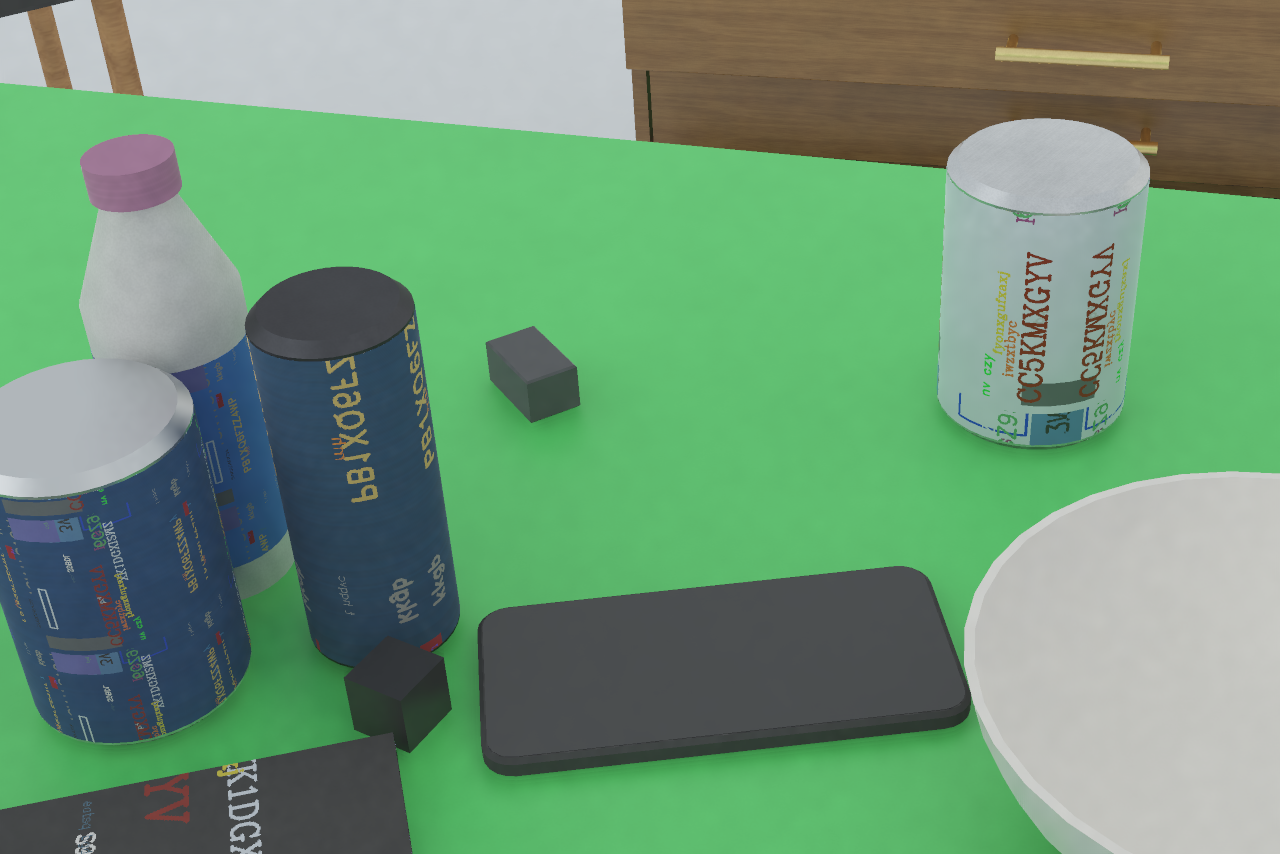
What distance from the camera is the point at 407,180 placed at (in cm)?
92.4

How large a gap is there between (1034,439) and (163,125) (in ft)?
1.79

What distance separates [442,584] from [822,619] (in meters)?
0.13

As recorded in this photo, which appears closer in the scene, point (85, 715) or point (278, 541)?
point (85, 715)

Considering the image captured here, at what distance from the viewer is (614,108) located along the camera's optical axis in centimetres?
242.9

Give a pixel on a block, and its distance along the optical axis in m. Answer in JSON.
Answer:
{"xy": [398, 692], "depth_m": 0.573}

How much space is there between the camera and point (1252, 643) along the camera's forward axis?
0.58m

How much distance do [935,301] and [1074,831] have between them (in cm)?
37.3

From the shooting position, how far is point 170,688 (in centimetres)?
58.2

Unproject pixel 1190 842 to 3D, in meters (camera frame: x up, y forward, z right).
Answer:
(-0.123, 0.529, 0.162)

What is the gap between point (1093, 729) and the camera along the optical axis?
56.0 cm

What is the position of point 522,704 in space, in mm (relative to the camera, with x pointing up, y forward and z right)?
(-91, 587, -38)

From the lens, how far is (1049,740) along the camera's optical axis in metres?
0.55

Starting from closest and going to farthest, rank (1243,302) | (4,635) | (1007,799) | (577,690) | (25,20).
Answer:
(1007,799) < (577,690) < (4,635) < (1243,302) < (25,20)

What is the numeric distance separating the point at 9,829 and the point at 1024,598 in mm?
321

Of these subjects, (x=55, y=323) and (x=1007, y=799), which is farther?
(x=55, y=323)

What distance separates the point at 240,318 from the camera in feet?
1.99

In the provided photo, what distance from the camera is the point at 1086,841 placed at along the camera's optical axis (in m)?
0.46
